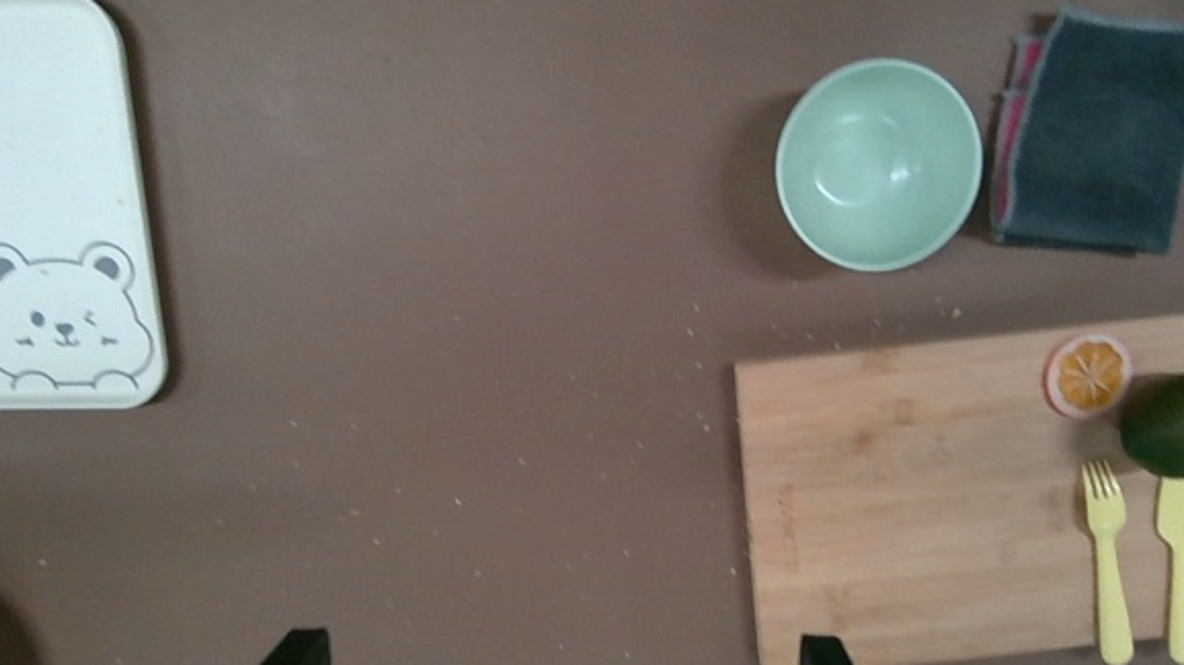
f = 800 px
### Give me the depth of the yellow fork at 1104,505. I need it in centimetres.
Looks like 53.5 cm.

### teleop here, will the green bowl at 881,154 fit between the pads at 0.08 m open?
no

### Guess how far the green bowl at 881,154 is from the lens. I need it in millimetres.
I'd say 496 mm.

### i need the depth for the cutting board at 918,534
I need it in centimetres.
The cutting board at 918,534 sits about 55.1 cm away.

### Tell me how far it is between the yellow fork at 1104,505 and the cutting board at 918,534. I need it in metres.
I get 0.125 m.

